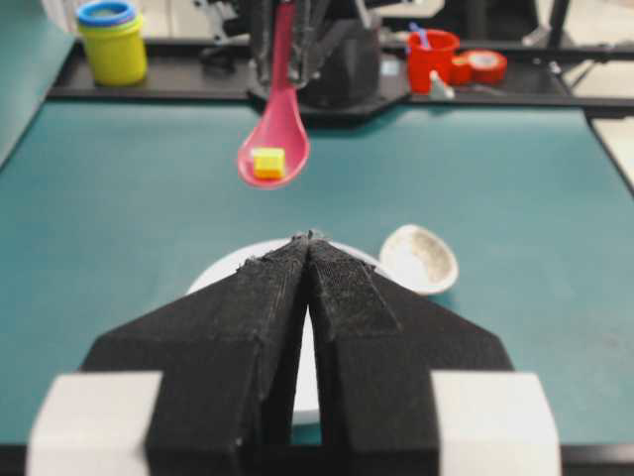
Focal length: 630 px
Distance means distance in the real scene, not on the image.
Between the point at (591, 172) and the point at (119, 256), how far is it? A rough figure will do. 47 centimetres.
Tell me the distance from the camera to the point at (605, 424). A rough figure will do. 41 centimetres.
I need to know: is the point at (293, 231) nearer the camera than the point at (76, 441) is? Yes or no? No.
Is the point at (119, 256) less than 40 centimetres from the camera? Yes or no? No.
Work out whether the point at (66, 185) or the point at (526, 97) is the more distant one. The point at (526, 97).
